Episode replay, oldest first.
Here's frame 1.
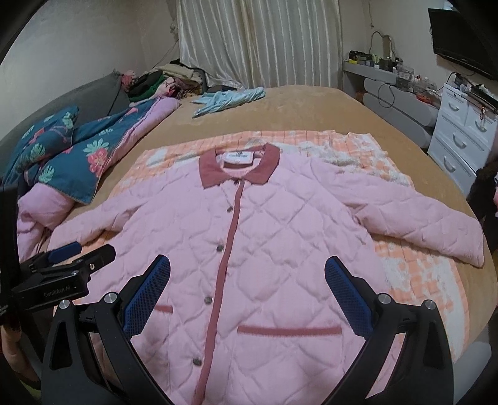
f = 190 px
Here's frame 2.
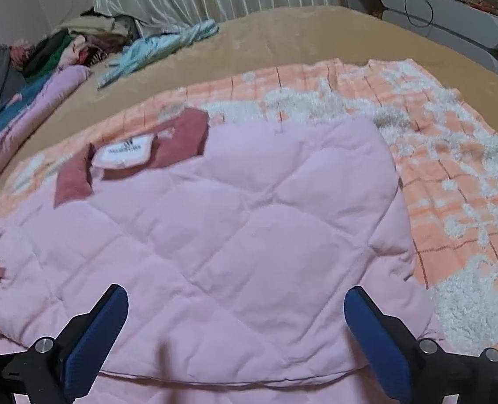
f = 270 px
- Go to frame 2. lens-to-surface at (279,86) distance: 0.390 m
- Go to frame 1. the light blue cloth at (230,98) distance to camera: 1.074 m
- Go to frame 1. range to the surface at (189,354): 0.183 m
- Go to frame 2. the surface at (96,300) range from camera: 0.150 m
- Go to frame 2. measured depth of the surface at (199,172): 0.218 m
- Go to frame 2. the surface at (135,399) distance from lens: 0.123 m
